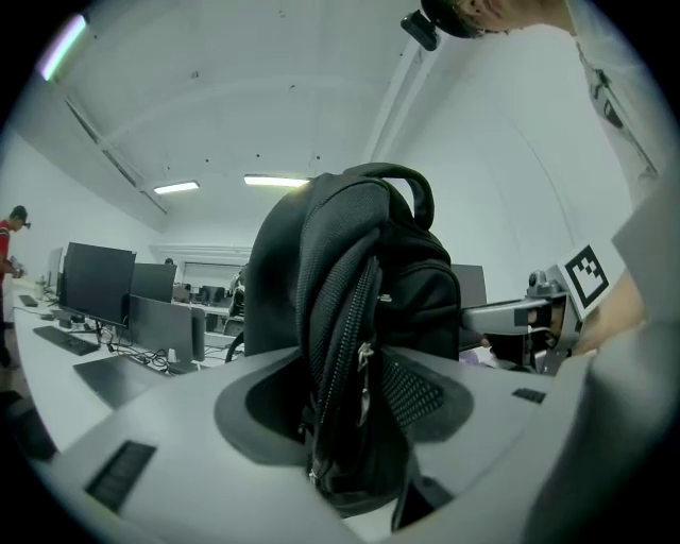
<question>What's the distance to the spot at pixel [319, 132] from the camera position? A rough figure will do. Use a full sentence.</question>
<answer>Relative to the camera, the spot at pixel [319, 132] sits at a depth of 6 feet.</answer>
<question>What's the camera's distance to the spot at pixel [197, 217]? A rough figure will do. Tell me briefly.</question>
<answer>The spot at pixel [197, 217] sits 9 feet from the camera.</answer>
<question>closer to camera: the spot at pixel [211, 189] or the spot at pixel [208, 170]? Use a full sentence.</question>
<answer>Between the spot at pixel [211, 189] and the spot at pixel [208, 170], the one closer to the camera is the spot at pixel [208, 170].</answer>
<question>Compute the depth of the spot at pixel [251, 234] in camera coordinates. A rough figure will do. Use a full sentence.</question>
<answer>From the viewpoint of this photo, the spot at pixel [251, 234] is 10 feet away.</answer>
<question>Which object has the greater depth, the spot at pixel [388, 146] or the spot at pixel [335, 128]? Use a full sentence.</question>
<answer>Looking at the spot at pixel [388, 146] and the spot at pixel [335, 128], the one further back is the spot at pixel [335, 128].</answer>
